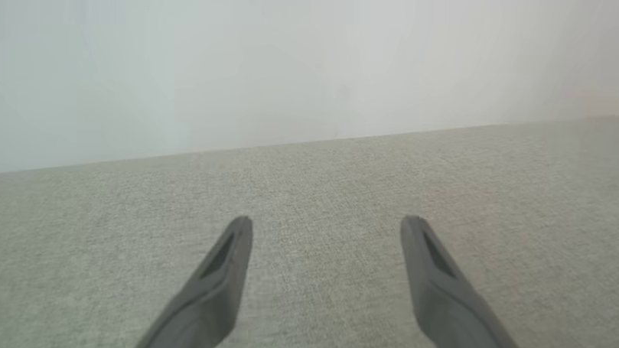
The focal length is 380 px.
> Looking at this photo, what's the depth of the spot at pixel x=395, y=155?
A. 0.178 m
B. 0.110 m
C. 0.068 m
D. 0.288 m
D
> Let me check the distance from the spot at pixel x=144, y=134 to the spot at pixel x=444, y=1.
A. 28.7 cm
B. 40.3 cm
B
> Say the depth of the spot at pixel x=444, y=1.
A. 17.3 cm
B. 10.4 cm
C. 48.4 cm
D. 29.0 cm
C
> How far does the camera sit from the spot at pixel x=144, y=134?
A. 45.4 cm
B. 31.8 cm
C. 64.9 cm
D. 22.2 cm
A
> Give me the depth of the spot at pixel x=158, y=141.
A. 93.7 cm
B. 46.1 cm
B
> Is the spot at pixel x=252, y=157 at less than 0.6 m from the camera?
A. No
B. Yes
B
